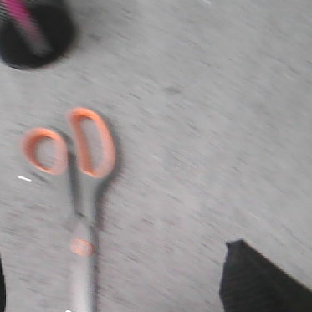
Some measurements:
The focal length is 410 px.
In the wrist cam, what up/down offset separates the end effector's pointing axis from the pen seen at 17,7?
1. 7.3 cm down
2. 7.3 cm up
2.
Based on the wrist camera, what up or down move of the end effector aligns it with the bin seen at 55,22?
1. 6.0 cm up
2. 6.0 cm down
1.
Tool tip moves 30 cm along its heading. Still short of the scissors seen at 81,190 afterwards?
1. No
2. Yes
1.
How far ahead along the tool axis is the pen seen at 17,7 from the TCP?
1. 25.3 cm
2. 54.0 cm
1.
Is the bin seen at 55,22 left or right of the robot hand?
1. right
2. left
2.
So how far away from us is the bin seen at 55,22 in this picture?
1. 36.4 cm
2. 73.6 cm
1.
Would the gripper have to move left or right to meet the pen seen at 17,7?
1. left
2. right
1.
